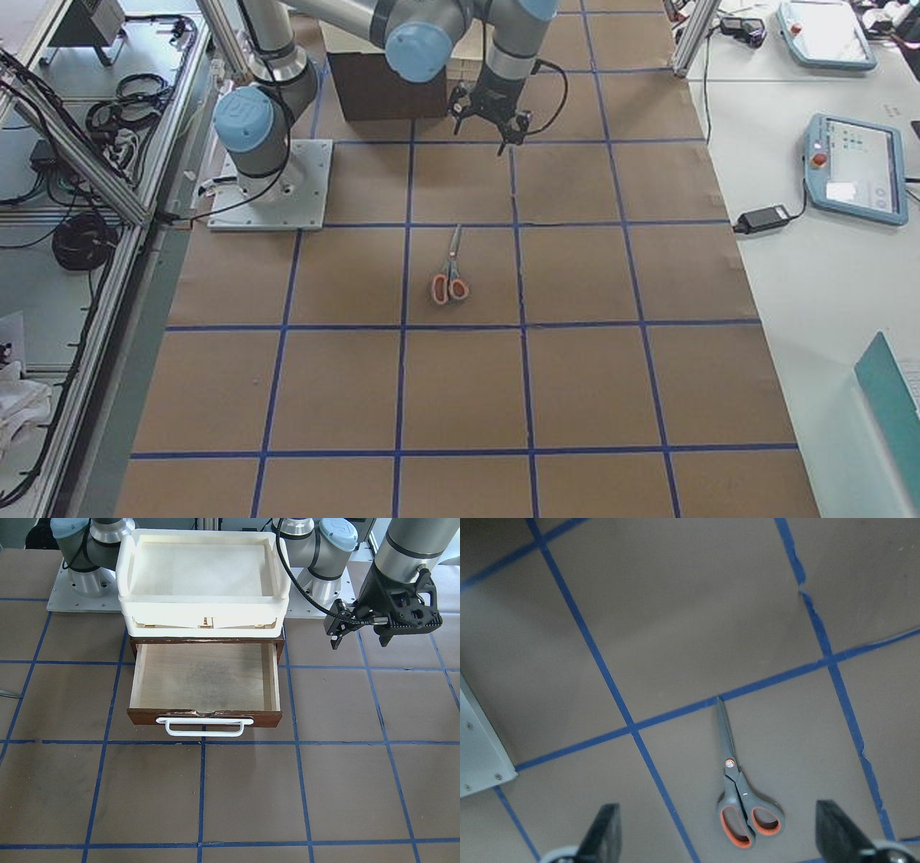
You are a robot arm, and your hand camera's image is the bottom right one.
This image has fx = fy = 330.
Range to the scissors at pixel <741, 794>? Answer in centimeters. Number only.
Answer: 39.6
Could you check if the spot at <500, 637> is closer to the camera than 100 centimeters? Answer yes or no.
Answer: yes
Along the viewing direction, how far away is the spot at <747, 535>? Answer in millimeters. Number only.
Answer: 325
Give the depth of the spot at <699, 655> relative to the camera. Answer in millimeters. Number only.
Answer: 367
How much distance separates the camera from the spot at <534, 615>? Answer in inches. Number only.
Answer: 15.3
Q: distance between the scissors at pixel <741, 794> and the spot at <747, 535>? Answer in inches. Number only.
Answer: 11.2
